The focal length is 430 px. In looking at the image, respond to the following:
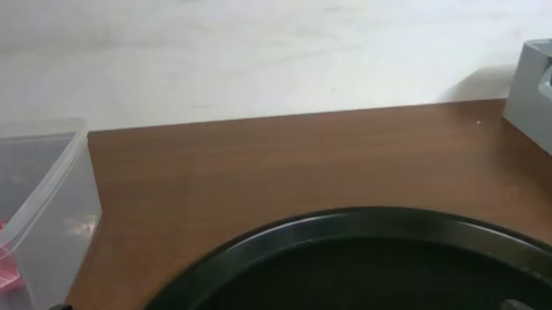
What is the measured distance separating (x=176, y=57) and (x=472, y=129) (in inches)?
15.88

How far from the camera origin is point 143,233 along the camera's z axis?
39.8 centimetres

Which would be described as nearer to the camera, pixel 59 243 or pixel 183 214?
pixel 59 243

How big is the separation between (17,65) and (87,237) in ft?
1.049

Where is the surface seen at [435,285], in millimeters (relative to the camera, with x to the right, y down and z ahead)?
(121, 99, 314)

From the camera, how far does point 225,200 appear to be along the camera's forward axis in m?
0.439

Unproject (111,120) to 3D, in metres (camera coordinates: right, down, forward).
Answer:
(-0.233, -0.049, 0.614)

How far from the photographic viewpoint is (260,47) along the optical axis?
587mm

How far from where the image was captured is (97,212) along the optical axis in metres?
0.408

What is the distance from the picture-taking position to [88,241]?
380mm

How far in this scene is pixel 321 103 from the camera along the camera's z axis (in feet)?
2.067

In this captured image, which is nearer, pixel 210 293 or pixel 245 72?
pixel 210 293

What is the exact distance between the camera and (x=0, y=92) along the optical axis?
58.4 cm

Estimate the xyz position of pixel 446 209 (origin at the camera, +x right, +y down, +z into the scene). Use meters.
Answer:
(0.164, 0.053, 0.402)

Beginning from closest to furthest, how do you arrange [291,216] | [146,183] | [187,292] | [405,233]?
1. [187,292]
2. [405,233]
3. [291,216]
4. [146,183]

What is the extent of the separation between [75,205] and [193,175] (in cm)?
15.8

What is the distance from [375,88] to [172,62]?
0.288 meters

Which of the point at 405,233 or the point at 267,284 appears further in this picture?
the point at 405,233

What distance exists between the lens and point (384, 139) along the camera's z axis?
0.539m

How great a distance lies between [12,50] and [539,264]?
633 mm

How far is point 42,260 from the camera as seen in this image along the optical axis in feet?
0.940

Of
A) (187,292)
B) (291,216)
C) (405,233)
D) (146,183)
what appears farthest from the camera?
(146,183)

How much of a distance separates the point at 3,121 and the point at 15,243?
1.410 feet
